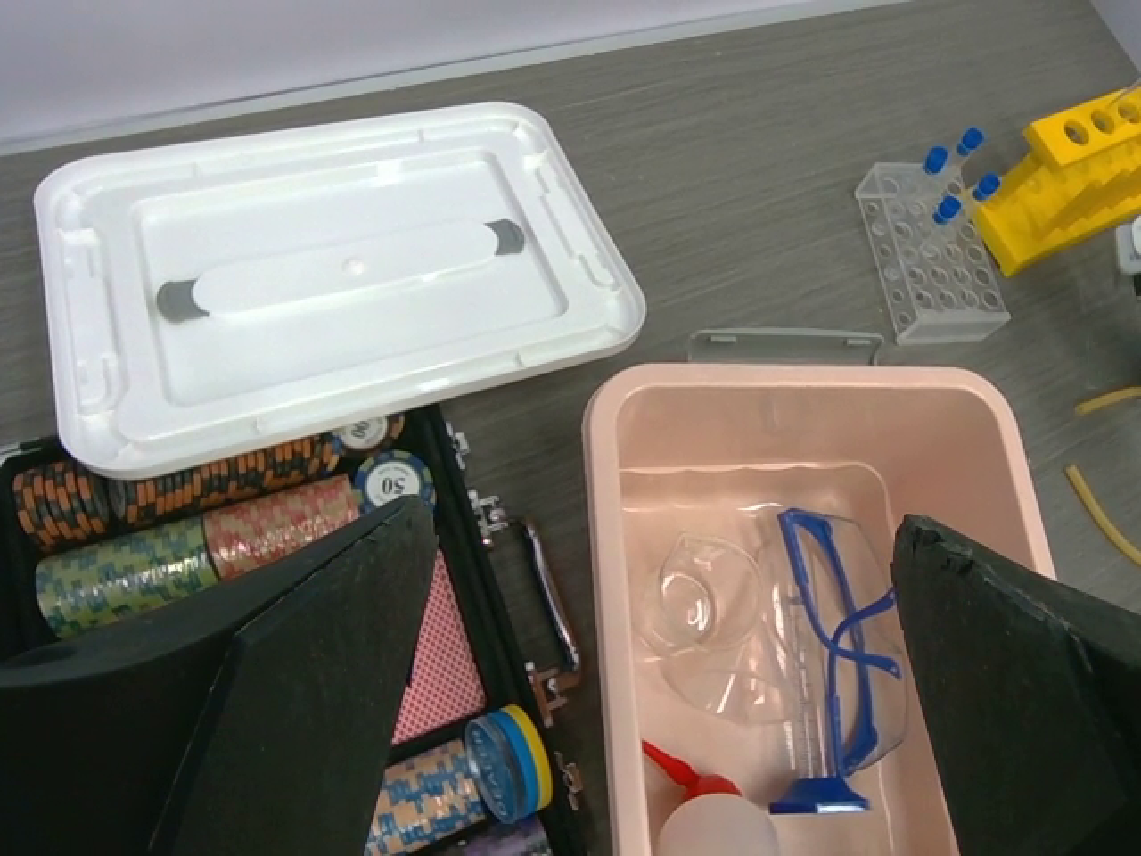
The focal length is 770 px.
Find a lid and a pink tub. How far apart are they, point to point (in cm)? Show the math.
Lid: pixel (312, 277), depth ≈ 43.8 cm
Pink tub: pixel (869, 444), depth ≈ 44.1 cm
Offset in the image plane ≈ 33.2 cm
Depth offset = 44.1 − 43.8 = 0.3 cm
Total distance = √(offset in the image plane² + depth offset²) = √(33.2² + 0.3²) = 33.2 cm
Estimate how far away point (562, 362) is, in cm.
42.7
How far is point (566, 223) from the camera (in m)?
0.484
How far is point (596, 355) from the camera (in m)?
0.435
